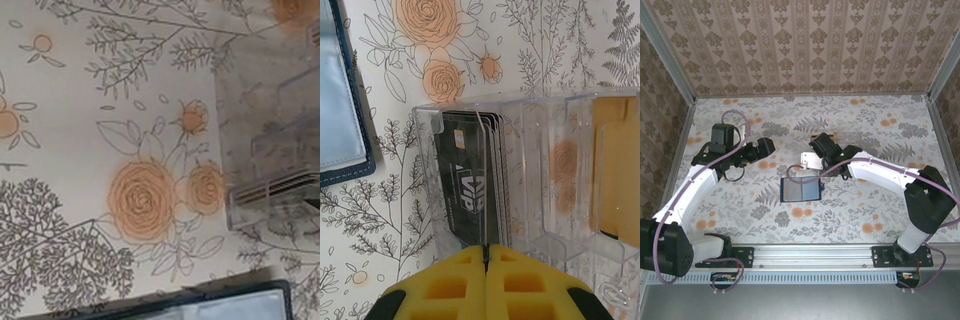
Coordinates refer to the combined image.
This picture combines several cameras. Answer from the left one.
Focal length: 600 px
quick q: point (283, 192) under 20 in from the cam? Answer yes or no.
yes
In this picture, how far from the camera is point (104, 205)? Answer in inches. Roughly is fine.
11 in
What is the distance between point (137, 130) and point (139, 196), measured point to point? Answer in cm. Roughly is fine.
3 cm
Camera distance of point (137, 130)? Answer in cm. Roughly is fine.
30 cm
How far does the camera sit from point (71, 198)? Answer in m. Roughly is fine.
0.27 m
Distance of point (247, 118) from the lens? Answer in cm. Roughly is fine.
34 cm
